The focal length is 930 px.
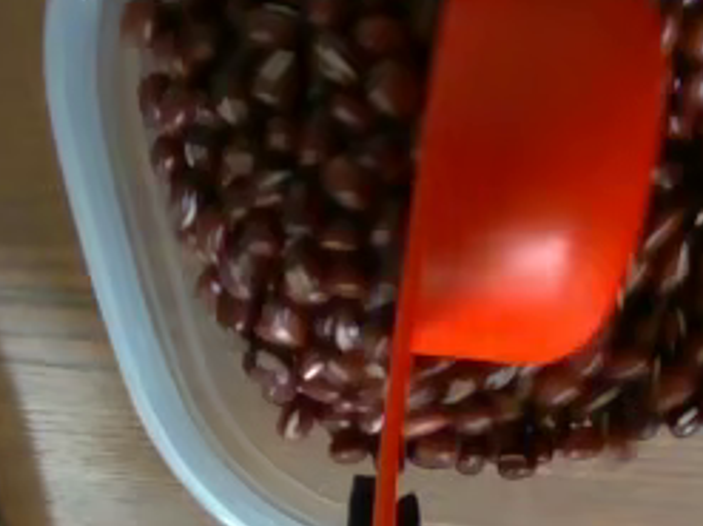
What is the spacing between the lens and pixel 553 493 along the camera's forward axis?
0.210 metres

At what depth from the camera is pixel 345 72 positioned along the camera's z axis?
129 mm

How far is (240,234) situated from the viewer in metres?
0.143

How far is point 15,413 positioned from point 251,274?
6.67 inches

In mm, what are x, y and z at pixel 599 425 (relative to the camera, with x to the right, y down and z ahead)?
(41, 27, 148)

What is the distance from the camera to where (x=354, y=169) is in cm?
13.3

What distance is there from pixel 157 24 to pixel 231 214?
0.029 m

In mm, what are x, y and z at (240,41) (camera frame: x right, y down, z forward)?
(-15, -31, 134)

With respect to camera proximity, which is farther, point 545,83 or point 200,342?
point 200,342

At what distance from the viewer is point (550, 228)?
112 mm

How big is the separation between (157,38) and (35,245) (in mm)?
138

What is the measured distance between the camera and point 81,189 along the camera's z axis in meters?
0.141

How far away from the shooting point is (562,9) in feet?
0.375

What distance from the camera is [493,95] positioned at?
11.2 cm

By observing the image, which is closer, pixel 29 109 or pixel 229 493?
pixel 229 493

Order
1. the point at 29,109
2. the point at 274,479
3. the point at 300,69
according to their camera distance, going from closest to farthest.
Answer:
the point at 300,69 → the point at 274,479 → the point at 29,109

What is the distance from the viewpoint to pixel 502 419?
15.0 cm

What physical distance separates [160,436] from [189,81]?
57 mm

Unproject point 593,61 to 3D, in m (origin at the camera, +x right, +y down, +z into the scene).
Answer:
(0.030, -0.025, 0.114)

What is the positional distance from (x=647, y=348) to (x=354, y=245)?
49 millimetres

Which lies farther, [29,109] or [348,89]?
[29,109]

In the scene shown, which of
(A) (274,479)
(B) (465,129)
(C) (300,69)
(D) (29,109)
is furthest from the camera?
(D) (29,109)

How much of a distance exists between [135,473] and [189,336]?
0.439ft
